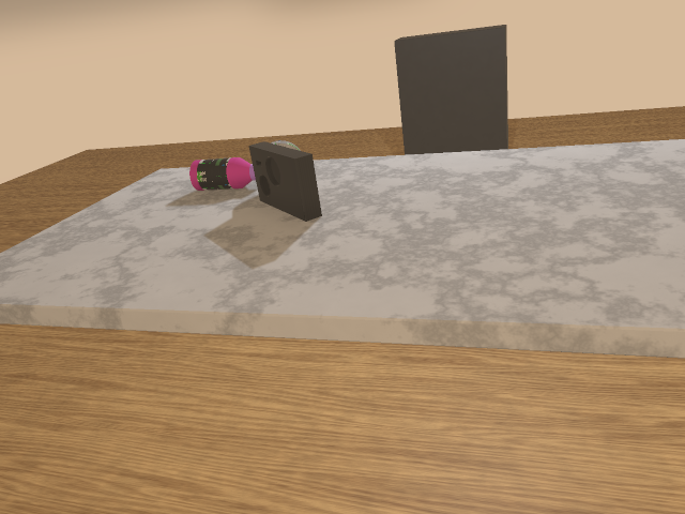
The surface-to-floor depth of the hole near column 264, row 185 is 1.4 cm.
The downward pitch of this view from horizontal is 24°.
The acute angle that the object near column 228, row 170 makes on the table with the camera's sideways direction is 16°.
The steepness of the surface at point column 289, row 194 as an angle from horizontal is 90°.
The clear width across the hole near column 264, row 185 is 3.7 cm.
